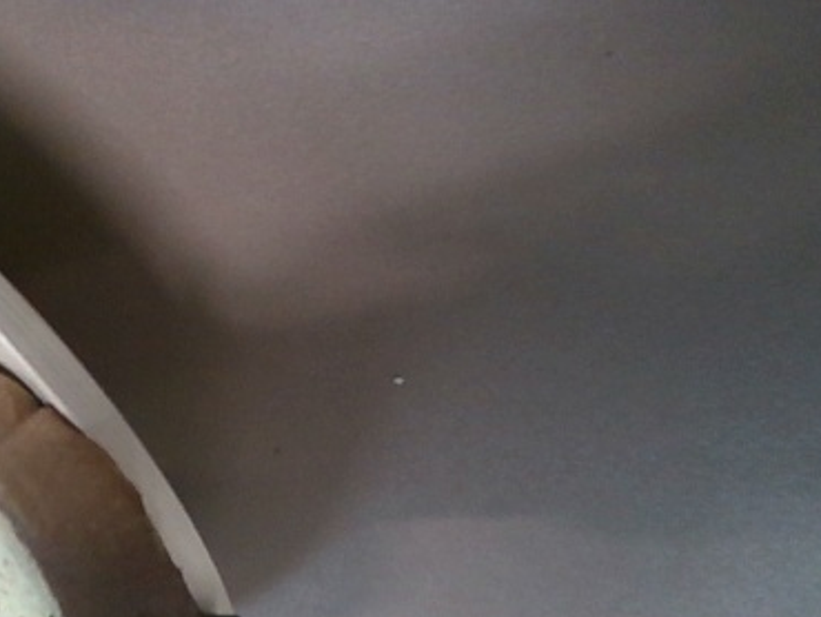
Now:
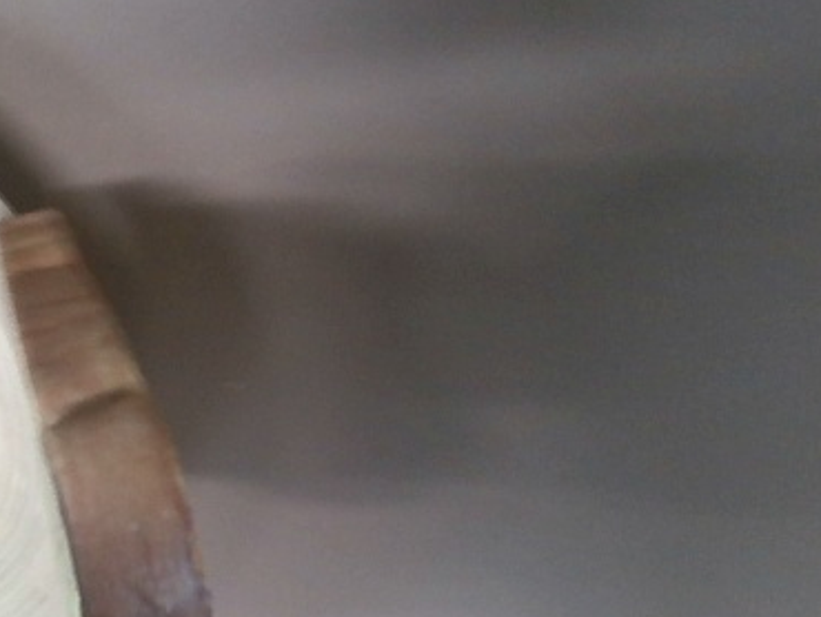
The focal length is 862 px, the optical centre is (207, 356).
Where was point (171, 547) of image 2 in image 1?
moved
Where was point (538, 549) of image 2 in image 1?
out of view
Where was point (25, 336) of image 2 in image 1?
moved
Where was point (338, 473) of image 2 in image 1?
[627, 507]
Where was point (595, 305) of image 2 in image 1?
out of view
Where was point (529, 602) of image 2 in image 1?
out of view
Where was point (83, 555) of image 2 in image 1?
moved
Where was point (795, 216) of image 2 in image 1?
out of view
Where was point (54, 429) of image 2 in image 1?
moved
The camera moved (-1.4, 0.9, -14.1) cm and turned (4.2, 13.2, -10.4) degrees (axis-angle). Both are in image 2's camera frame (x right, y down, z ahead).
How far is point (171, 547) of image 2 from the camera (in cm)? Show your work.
Same point in image 1: it moved, so can't triangulate
Depth by eye: about 12.5 cm
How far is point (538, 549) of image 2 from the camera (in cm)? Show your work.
Same point in image 1: out of view, so can't triangulate
Depth by eye: about 30.6 cm
